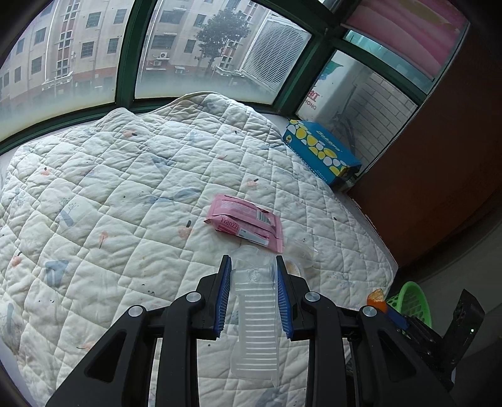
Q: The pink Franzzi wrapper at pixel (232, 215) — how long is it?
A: I make the pink Franzzi wrapper at pixel (232, 215) about 13.2 cm.
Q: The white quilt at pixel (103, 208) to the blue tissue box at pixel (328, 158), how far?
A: They're about 51.4 cm apart.
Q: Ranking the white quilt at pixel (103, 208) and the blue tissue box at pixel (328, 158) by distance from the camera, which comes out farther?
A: Probably the blue tissue box.
